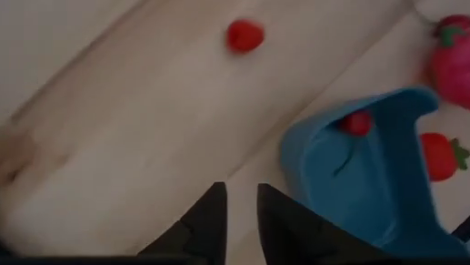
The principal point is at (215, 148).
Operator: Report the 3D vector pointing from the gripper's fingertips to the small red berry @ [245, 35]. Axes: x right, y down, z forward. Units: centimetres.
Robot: (1.1, -9.6, 9.0)
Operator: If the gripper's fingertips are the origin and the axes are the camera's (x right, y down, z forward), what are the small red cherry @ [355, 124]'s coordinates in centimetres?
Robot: (9.4, -3.7, 10.8)
